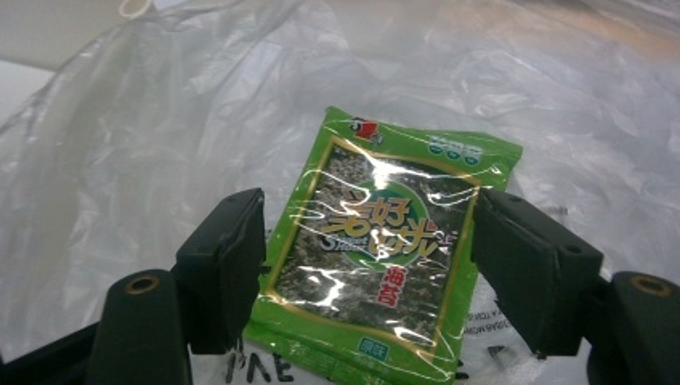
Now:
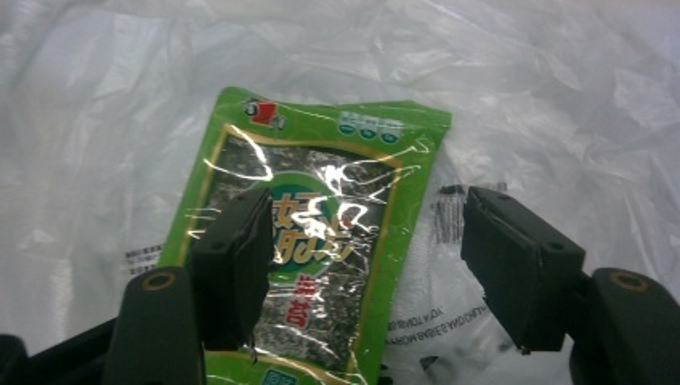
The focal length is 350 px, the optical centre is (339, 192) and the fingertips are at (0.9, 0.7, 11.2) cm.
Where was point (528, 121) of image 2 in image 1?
[590, 157]
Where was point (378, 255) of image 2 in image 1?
[457, 255]
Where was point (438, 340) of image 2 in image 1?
[505, 332]
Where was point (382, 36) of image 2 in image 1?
[468, 78]
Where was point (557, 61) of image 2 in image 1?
[617, 112]
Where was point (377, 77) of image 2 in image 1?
[462, 111]
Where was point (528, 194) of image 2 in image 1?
[586, 219]
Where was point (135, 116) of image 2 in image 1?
[247, 122]
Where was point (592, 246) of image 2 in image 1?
[644, 265]
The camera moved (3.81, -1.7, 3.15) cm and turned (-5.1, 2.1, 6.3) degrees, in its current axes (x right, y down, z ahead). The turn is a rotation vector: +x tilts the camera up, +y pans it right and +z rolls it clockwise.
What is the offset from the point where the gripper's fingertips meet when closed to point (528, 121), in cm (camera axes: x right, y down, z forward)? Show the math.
Match in image 1: (590, 157)
Lens distortion: small
Corrected for the turn = (590, 157) rotated by (5.1, -2.1, -6.3) degrees = (568, 100)
Parallax in x = 568 - 528 = 40 px
Pixels from centre = 568 - 339 = 229 px
Depth = (focal length * move right - pixels from centre * move ahead) / parallax = (350 * 3.81 - 229 * 3.15) / 40 = (1333.5 - 721.35) / 40 = 612.15 / 40 = 15.3 cm
Right of the camera = (x - centre x) * depth / focal length = (528 - 339) * 15.3 / 350 = 8.3 cm
Down from the camera = (y - centre y) * depth / focal length = (121 - 192) * 15.3 / 350 = -3.1 cm
Offset = (right, down, depth) - fingertips = (8.3, -3.1, 15.3) - (0.9, 0.7, 11.2) = (7.4, -3.8, 4.1) cm
Would the fingertips close on that exact spot? no
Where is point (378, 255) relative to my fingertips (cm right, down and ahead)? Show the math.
Match in image 1: (457, 255)
Lens distortion: small
Corrected for the turn = (457, 255) rotated by (5.1, -2.1, -6.3) degrees = (446, 210)
Parallax in x = 446 - 378 = 68 px
Pixels from centre = 446 - 339 = 107 px
Depth = (focal length * move right - pixels from centre * move ahead) / parallax = (350 * 3.81 - 107 * 3.15) / 68 = (1333.5 - 337.05) / 68 = 996.45 / 68 = 14.7 cm
Right of the camera = (x - centre x) * depth / focal length = (378 - 339) * 14.7 / 350 = 1.6 cm
Down from the camera = (y - centre y) * depth / focal length = (255 - 192) * 14.7 / 350 = 2.6 cm
Offset = (right, down, depth) - fingertips = (1.6, 2.6, 14.7) - (0.9, 0.7, 11.2) = (0.7, 1.9, 3.5) cm
Would the fingertips close on that exact spot? no
